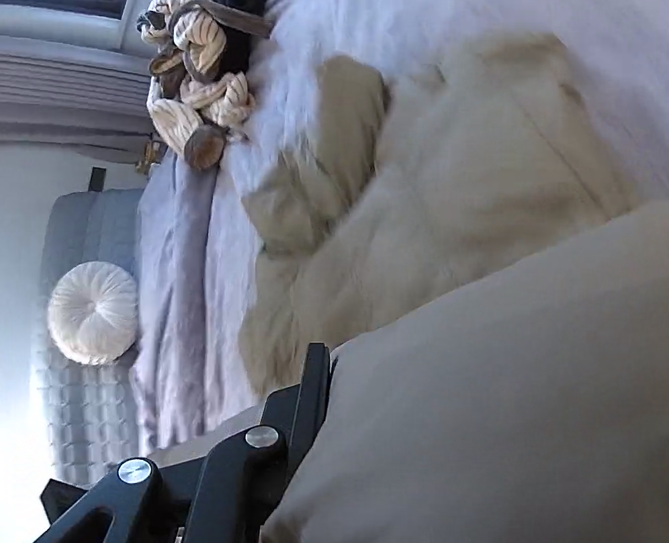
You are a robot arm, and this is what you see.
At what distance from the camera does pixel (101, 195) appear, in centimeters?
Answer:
Somewhere near 173.7 cm.
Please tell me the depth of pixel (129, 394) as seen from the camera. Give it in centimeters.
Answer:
Approximately 128.3 cm.
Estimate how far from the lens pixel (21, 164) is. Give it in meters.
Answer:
Depth: 1.670 m.
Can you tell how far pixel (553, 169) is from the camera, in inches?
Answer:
Close to 7.8 in.
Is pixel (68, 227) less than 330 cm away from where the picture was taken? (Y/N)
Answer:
Y
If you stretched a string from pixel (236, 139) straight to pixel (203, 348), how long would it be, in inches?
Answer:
I'd say 19.0 in.
